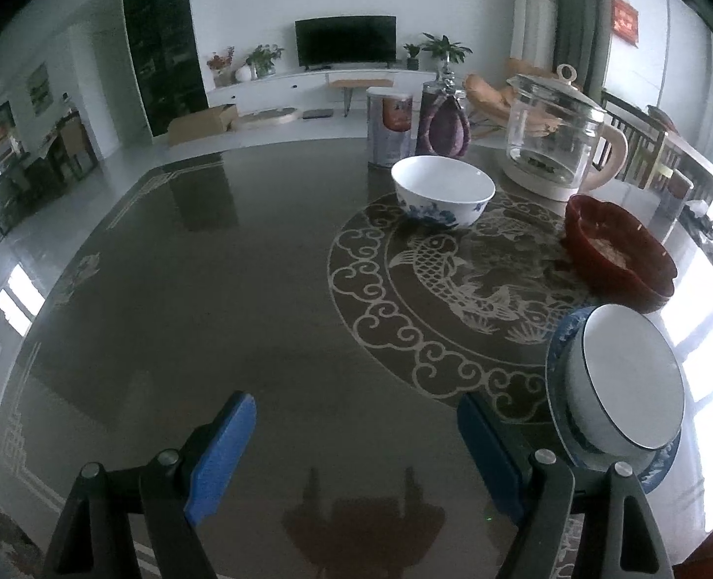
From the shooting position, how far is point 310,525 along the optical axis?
0.463 ft

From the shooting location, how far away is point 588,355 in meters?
0.139

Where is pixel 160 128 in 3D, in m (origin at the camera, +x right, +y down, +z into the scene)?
(-2.072, -1.788, 2.407)

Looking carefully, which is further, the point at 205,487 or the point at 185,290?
the point at 185,290

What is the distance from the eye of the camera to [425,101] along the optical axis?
35.0cm

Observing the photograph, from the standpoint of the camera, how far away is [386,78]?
85.41 inches

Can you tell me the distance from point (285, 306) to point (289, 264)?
0.179ft

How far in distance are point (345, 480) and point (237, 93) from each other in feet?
10.079

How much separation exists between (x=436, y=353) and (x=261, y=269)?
18.4 cm

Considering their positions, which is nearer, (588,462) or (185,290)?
(588,462)

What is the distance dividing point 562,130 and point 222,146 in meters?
2.375

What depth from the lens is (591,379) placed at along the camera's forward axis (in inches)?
5.06

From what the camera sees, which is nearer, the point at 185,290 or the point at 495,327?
the point at 495,327

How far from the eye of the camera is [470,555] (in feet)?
0.398

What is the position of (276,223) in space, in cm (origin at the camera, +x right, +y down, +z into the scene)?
(-9.4, -7.8, 34.3)

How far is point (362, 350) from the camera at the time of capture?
0.227 metres

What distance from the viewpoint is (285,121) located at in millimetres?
2237

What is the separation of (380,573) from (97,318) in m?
0.371

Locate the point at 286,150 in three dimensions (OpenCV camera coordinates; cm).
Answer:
(-12.7, -25.6, 50.3)

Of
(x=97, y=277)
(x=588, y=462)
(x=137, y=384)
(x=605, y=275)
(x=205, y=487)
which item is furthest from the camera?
(x=97, y=277)

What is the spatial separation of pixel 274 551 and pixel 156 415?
5.45 inches

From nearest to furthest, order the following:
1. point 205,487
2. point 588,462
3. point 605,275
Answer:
1. point 205,487
2. point 588,462
3. point 605,275

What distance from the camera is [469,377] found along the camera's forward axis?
20.7 centimetres
